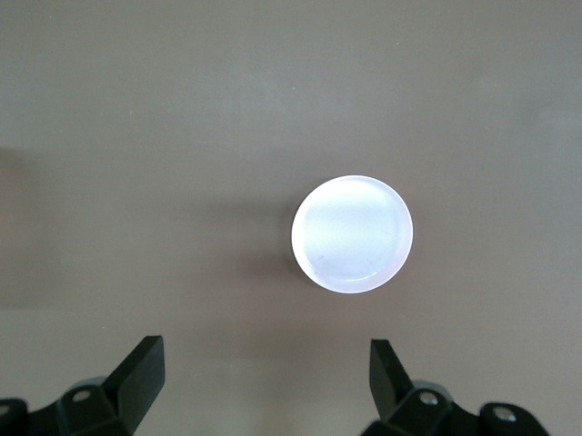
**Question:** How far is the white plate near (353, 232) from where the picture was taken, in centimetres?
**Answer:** 55.1 centimetres

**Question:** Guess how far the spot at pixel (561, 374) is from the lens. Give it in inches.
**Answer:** 24.1 inches

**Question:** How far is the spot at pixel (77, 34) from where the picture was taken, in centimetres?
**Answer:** 49.4 centimetres

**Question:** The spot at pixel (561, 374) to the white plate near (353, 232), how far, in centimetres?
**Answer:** 45.7 centimetres

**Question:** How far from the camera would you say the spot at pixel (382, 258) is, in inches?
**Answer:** 22.0 inches

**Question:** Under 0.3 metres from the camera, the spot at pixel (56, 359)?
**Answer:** No

